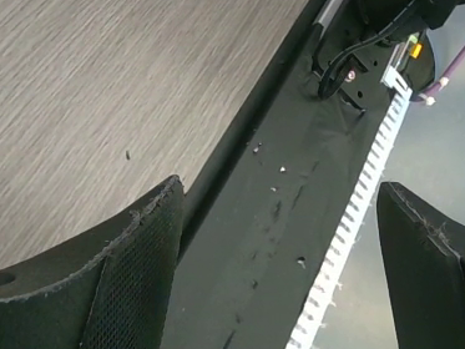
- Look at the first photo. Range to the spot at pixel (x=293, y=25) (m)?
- The camera is separated from the spot at pixel (x=293, y=25) by 0.406 m.
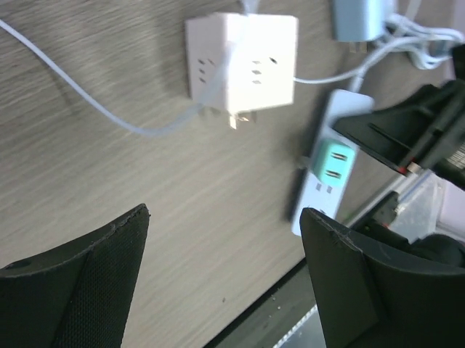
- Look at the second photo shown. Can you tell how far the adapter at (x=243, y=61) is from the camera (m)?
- Along the camera's viewing axis, the adapter at (x=243, y=61) is 0.181 m out.
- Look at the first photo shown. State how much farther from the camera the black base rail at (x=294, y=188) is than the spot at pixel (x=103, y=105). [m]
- Behind the spot at pixel (x=103, y=105), at a greater camera distance, sits the black base rail at (x=294, y=188), by 0.068 m.
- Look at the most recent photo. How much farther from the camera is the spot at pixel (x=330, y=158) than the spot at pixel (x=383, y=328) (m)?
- Along the optical axis, the spot at pixel (x=330, y=158) lies beyond the spot at pixel (x=383, y=328) by 0.200 m.
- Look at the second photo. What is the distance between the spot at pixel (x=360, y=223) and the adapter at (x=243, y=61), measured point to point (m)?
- The estimated distance from the adapter at (x=243, y=61) to the spot at pixel (x=360, y=223) is 0.383 m.
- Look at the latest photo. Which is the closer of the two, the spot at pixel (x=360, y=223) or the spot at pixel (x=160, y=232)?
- Between the spot at pixel (x=360, y=223) and the spot at pixel (x=160, y=232), the lens is nearest to the spot at pixel (x=160, y=232).
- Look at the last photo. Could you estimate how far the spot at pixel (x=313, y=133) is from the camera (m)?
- Relative to the camera, the spot at pixel (x=313, y=133) sits at a depth of 0.334 m.
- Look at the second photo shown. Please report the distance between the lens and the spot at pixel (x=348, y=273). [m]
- From where the picture was taken, the spot at pixel (x=348, y=273) is about 0.092 m away.
